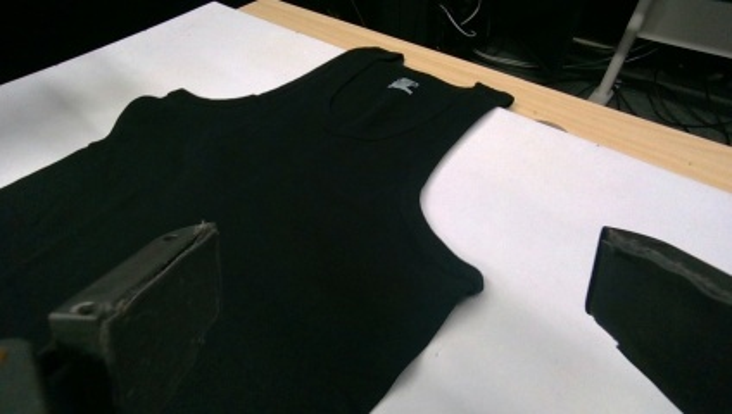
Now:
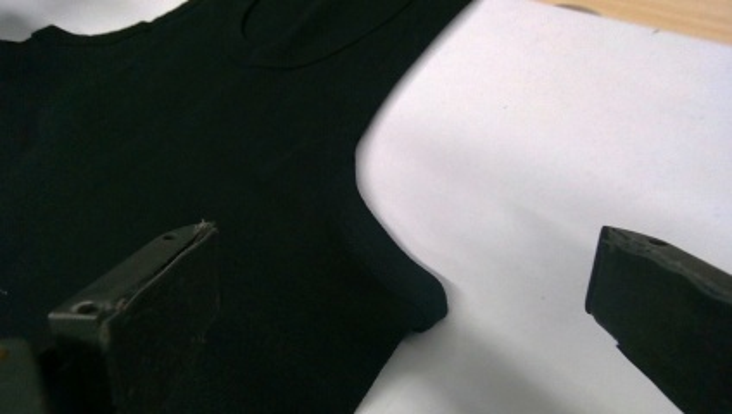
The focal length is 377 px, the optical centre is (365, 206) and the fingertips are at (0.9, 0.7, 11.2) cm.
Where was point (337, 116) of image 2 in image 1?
[406, 173]
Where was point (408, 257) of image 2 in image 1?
[458, 257]
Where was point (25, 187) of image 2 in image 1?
[183, 197]
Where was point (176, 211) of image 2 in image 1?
[301, 222]
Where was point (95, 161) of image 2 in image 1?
[234, 185]
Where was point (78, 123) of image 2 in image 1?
[215, 158]
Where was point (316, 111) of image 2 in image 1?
[392, 169]
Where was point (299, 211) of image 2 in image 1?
[386, 227]
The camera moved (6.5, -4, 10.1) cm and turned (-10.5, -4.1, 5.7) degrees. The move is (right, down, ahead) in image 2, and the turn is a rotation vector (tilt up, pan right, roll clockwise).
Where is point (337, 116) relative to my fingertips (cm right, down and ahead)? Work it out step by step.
In image 1: (406, 173)
Lens distortion: small
With the camera's turn undone = (406, 173) rotated by (10.5, 4.1, -5.7) degrees = (428, 95)
Parallax in x = 428 − 337 = 91 px
Pixels from centre = 428 − 365 = 63 px
Depth = (focal length × move right − pixels from centre × move ahead) ÷ parallax = (377 × 6.5 − 63 × 10.1) ÷ 91 = (2450.5 − 636.3) ÷ 91 = 1814.2 ÷ 91 = 19.9 cm
Right of the camera = (x − centre x) × depth ÷ focal length = (337 − 365) × 19.9 ÷ 377 = -1.5 cm
Down from the camera = (y − centre y) × depth ÷ focal length = (116 − 206) × 19.9 ÷ 377 = -4.8 cm
Offset = (right, down, depth) − fingertips = (-1.5, -4.8, 19.9) − (0.9, 0.7, 11.2) = (-2.4, -5.5, 8.7) cm
Between the fingers? no
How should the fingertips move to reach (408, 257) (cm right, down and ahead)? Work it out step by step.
In image 1: (458, 257)
Lens distortion: small
With the camera's turn undone = (458, 257) rotated by (10.5, 4.1, -5.7) degrees = (488, 177)
Parallax in x = 488 − 408 = 80 px
Pixels from centre = 488 − 365 = 123 px
Depth = (focal length × move right − pixels from centre × move ahead) ÷ parallax = (377 × 6.5 − 123 × 10.1) ÷ 80 = (2450.5 − 1242.3) ÷ 80 = 1208.2 ÷ 80 = 15.1 cm
Right of the camera = (x − centre x) × depth ÷ focal length = (408 − 365) × 15.1 ÷ 377 = 1.7 cm
Down from the camera = (y − centre y) × depth ÷ focal length = (257 − 206) × 15.1 ÷ 377 = 2.0 cm
Offset = (right, down, depth) − fingertips = (1.7, 2.0, 15.1) − (0.9, 0.7, 11.2) = (0.8, 1.3, 3.9) cm
Between the fingers? no
